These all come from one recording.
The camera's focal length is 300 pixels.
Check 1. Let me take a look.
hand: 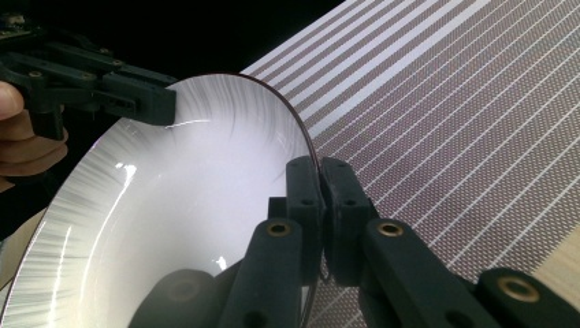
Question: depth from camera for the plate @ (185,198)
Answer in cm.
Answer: 18.7 centimetres.

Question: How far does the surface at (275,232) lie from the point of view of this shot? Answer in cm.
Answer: 6.9 centimetres.

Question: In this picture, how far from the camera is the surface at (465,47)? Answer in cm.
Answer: 24.6 centimetres.

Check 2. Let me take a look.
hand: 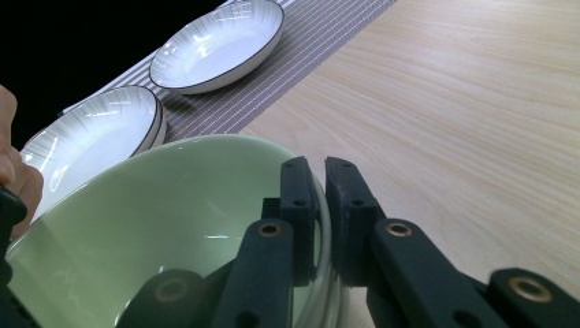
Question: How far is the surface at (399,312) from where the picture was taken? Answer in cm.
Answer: 6.1 centimetres.

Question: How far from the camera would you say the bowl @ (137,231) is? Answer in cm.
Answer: 17.4 centimetres.

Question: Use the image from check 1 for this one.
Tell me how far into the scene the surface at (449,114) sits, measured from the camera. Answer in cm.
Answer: 20.9 centimetres.

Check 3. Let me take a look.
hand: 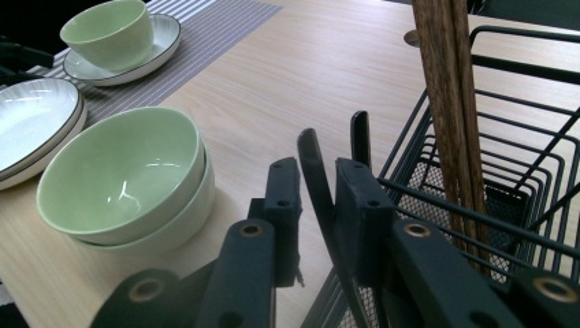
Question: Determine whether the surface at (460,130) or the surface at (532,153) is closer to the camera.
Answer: The surface at (460,130).

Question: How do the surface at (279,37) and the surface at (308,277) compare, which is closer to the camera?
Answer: The surface at (308,277).

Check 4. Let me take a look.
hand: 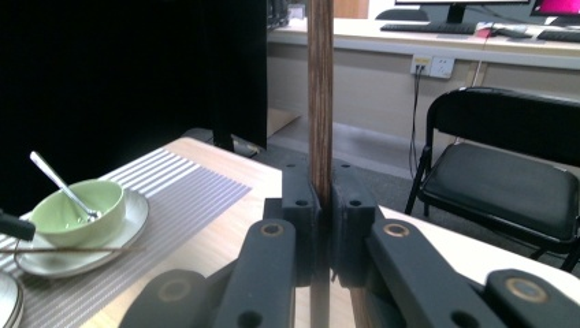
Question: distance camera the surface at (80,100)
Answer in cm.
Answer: 130.6 centimetres.

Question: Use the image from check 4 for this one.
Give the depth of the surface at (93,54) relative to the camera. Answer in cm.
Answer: 130.3 centimetres.

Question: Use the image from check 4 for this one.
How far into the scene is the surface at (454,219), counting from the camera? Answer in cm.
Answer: 134.3 centimetres.

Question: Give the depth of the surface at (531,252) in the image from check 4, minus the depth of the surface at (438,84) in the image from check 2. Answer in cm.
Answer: 89.6 centimetres.

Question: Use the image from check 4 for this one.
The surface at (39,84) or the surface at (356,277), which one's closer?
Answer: The surface at (356,277).

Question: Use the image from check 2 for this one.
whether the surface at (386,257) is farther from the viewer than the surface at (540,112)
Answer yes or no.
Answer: No.

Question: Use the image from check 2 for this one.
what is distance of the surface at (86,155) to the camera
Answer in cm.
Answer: 33.6 centimetres.

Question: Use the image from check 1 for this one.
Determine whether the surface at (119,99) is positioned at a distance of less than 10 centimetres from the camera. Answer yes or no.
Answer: No.

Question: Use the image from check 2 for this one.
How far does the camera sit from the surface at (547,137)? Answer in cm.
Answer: 18.9 centimetres.

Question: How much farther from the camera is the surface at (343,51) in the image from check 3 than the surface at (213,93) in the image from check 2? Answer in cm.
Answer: 6.7 centimetres.

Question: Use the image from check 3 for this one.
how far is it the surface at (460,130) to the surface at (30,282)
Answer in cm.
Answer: 36.1 centimetres.

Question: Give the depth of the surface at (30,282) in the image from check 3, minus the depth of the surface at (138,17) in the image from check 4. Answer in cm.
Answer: -117.4 centimetres.

